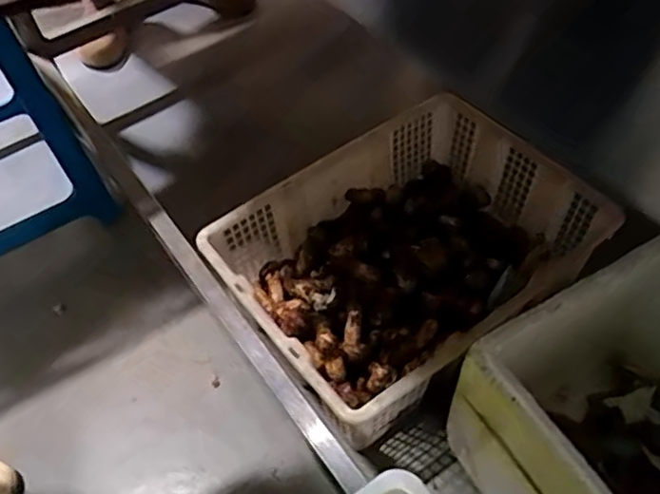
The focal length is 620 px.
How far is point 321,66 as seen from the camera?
60.55 inches

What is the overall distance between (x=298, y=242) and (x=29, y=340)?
437mm

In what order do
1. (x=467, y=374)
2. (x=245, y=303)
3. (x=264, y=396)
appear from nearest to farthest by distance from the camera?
(x=467, y=374) < (x=245, y=303) < (x=264, y=396)

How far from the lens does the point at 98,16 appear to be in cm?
134.4

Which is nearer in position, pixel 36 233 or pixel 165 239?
pixel 165 239

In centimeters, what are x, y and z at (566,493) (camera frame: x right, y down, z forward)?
(21.7, 22.7, 56.8)

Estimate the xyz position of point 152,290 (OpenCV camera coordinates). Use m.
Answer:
(-0.278, 0.068, 0.970)

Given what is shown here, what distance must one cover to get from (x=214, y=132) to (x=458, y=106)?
80.1 cm

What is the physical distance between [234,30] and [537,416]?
125.6 cm

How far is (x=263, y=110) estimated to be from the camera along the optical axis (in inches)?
62.85

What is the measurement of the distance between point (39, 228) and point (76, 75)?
0.476 meters

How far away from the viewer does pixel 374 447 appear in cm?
82.0

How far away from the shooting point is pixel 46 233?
103.0cm

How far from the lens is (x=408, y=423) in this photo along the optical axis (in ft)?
2.734

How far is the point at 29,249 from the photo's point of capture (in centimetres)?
101.3

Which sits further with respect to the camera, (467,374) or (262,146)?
(262,146)

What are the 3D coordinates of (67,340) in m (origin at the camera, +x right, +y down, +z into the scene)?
(-0.402, 0.143, 0.944)

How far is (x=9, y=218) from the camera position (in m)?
1.147

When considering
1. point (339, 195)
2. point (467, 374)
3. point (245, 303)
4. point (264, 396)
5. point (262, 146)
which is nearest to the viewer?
point (467, 374)

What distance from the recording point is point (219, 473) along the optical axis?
0.799 metres

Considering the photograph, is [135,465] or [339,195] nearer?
[135,465]

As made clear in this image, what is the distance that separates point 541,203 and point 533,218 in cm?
3.5

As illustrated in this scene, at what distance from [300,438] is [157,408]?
210 millimetres
